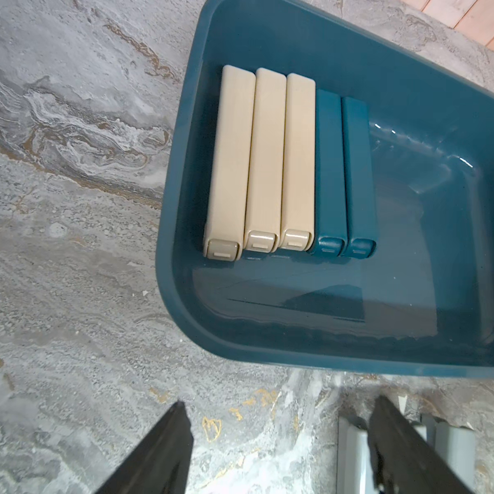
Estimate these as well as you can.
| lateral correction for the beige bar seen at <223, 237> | Left |
